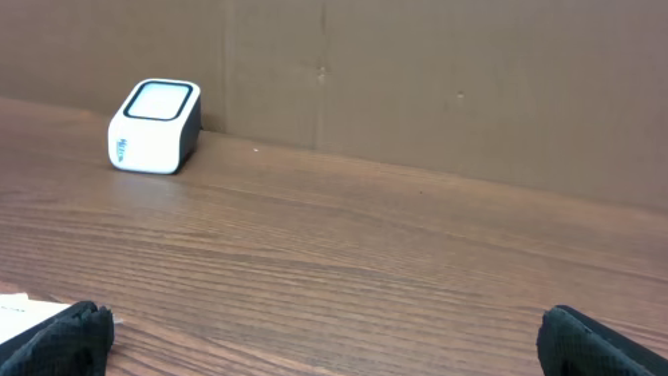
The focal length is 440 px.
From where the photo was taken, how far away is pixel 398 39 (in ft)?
1.838

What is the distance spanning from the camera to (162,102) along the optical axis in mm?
558

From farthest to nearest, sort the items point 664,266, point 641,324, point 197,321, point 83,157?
point 83,157 > point 664,266 > point 641,324 > point 197,321

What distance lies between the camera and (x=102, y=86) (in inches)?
27.99

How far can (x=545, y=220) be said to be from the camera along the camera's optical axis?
530 mm

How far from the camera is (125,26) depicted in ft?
2.139

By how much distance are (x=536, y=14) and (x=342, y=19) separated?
9.42 inches

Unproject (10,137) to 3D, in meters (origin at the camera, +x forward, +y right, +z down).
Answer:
(0.607, -0.459, -0.072)

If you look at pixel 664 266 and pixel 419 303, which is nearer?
pixel 419 303

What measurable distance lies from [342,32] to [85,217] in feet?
1.248

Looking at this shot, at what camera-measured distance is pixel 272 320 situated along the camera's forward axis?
348 mm

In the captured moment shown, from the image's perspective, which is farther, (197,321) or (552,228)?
(552,228)

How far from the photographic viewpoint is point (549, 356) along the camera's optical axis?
0.095m

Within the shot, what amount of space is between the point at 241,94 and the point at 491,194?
38.7 cm

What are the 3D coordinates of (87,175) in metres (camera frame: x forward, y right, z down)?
(0.525, -0.299, -0.015)

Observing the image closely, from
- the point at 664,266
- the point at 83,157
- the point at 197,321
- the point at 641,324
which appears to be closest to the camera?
the point at 197,321

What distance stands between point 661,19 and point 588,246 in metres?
0.272

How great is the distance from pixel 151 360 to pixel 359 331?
152 millimetres

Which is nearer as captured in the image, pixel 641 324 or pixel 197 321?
pixel 197 321

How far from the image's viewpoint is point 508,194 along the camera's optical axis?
0.581 metres

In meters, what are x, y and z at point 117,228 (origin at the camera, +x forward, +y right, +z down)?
(0.438, -0.218, 0.040)

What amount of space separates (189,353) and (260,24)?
44.8cm

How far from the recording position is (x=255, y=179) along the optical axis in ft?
1.826
